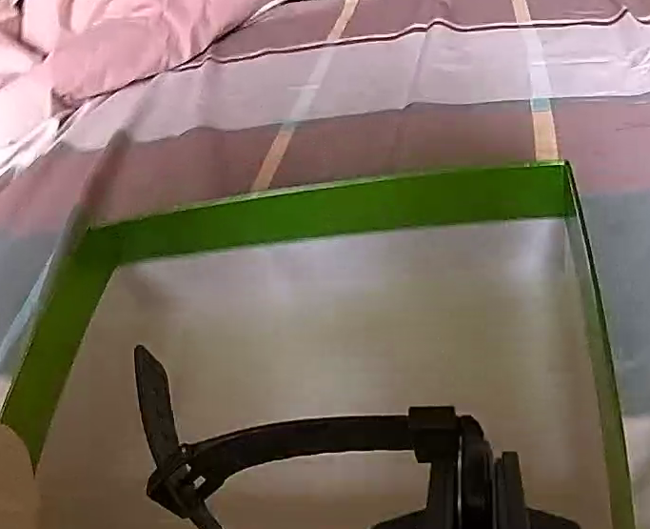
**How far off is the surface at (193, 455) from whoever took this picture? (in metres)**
It's 0.14 metres away.

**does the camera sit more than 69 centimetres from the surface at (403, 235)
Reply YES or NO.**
NO.

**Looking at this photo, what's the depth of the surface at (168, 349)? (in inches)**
Roughly 14 inches.

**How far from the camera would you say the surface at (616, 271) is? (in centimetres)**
It's 29 centimetres away.

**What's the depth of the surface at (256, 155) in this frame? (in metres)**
Roughly 0.47 metres.

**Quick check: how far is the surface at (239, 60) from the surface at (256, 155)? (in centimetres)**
They're about 22 centimetres apart.

